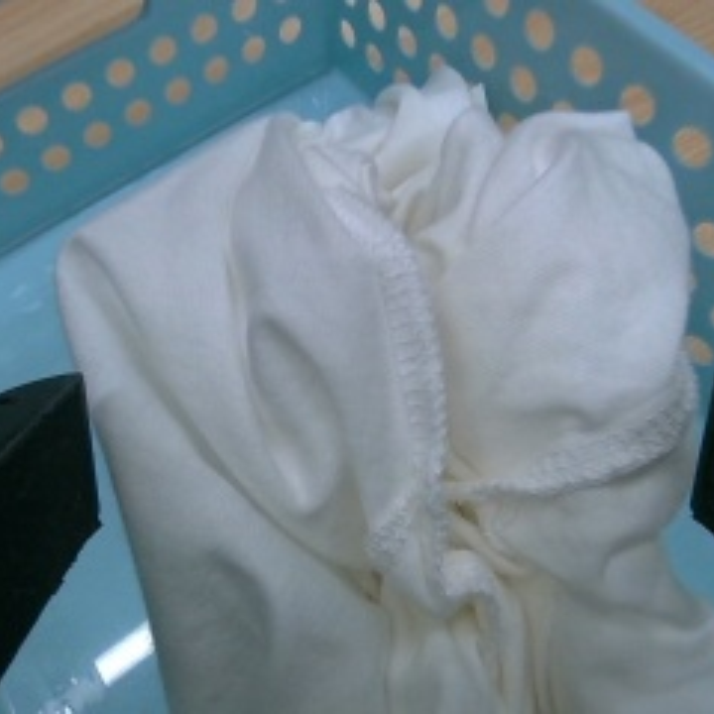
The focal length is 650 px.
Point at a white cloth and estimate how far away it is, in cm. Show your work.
Position in the image: (373, 304)
Endpoints: (102, 442), (691, 379)
Span in pixels = √((691 − 102)² + (442 − 379)²) = 592 px
True span ≈ 8.6 cm
Distance = focal length × true span / span in pixels = 650 × 8.6 / 592 = 9.4 cm
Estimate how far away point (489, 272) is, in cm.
9.7
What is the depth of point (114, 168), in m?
0.22
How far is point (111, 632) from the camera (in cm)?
16.8
